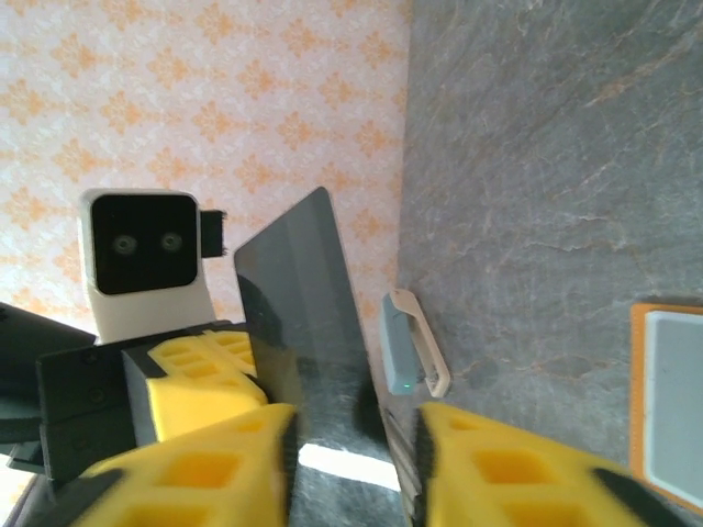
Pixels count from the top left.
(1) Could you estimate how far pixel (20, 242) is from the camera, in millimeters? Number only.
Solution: 583
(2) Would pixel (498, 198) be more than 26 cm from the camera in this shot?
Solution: yes
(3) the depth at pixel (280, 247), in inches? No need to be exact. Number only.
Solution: 4
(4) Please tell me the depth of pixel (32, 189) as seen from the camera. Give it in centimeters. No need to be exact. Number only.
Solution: 58
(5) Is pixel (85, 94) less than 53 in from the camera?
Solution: yes
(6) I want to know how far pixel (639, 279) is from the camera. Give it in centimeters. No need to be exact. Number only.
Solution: 26
